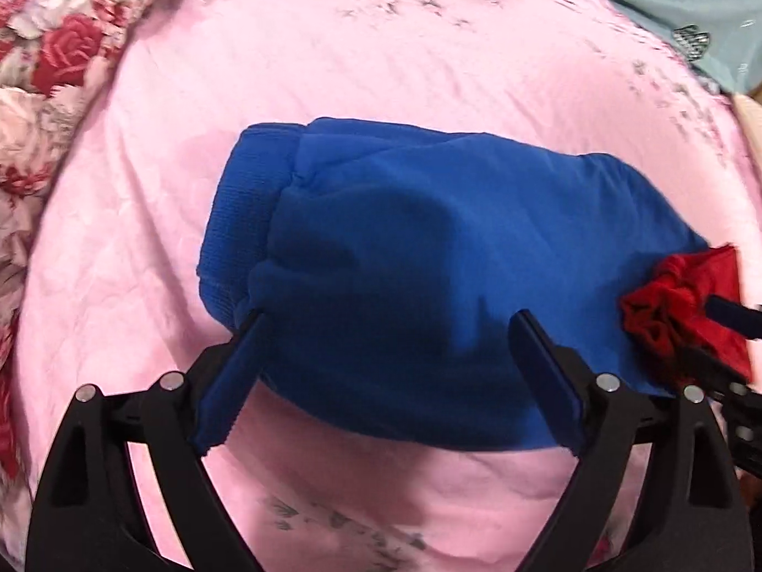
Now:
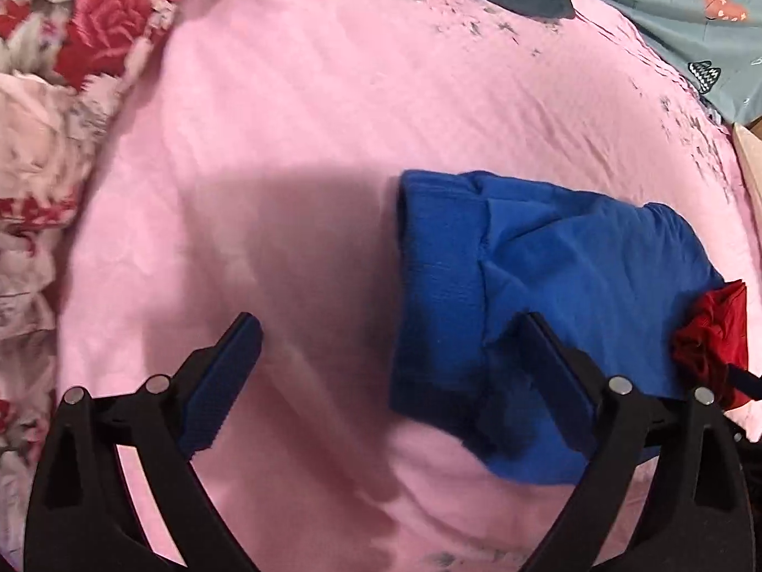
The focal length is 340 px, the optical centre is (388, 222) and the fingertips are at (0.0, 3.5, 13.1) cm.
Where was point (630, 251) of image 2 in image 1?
[533, 197]
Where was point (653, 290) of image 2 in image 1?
[587, 246]
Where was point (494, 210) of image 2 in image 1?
[307, 144]
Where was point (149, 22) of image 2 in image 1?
[102, 44]
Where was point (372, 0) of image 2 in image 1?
out of view
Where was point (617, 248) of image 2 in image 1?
[510, 192]
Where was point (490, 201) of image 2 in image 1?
[304, 136]
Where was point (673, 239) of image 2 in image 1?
[618, 190]
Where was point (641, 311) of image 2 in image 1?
[562, 267]
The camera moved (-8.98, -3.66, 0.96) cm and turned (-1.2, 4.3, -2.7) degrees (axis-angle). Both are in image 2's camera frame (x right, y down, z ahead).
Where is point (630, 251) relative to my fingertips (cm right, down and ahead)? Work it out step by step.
Same point in image 1: (533, 197)
Lens distortion: too large to triangulate
Depth by eye: about 18.0 cm
Right of the camera: about 15.9 cm
Down from the camera: about 1.9 cm
From the fingertips = (right, down, depth) - fingertips = (15.9, 1.9, 18.0) - (0.0, 3.5, 13.1) = (15.9, -1.6, 4.9) cm
Would closing now pinch that exact spot? no
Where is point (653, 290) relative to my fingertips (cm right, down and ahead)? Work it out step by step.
Same point in image 1: (587, 246)
Lens distortion: too large to triangulate
Depth by eye: about 18.8 cm
Right of the camera: about 19.4 cm
Down from the camera: about 5.0 cm
From the fingertips = (right, down, depth) - fingertips = (19.4, 5.0, 18.8) - (0.0, 3.5, 13.1) = (19.4, 1.5, 5.7) cm
Would closing now pinch that exact spot? no
